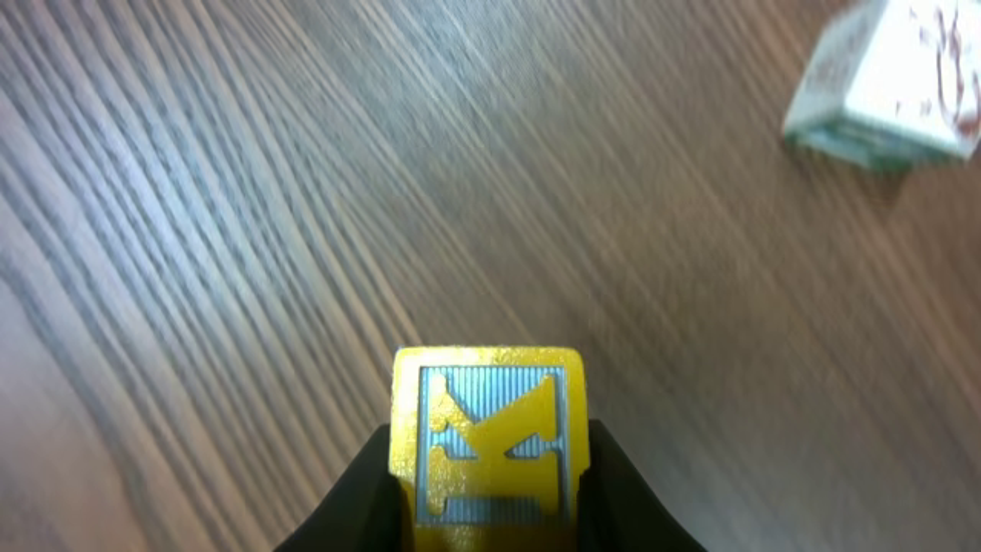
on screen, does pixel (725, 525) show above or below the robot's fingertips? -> Below.
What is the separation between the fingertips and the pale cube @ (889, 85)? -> 11.7 cm.
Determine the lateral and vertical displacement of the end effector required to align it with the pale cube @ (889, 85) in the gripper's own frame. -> 8.8 cm right, then 6.3 cm up.
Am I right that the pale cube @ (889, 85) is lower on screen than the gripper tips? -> No.
